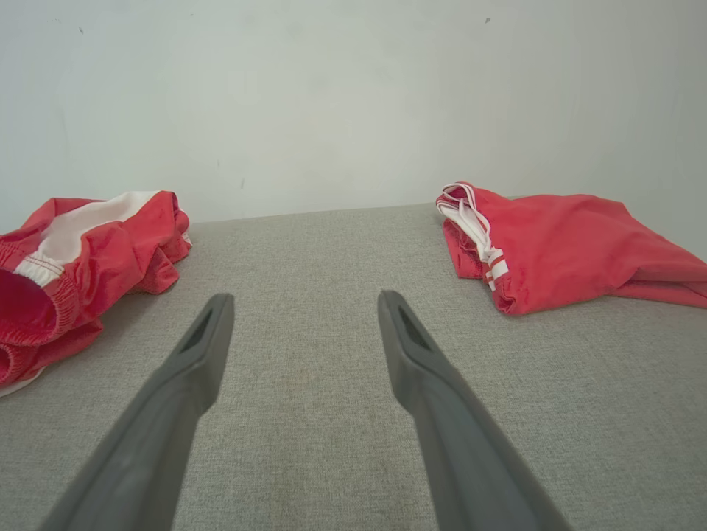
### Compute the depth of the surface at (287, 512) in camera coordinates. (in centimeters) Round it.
17 centimeters

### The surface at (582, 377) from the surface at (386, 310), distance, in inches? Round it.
8 inches

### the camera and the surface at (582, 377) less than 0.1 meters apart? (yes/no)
No

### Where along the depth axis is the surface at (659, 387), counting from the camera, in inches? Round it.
9 inches

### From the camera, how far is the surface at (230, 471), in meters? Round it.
0.18 meters

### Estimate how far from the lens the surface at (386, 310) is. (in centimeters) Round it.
10 centimeters

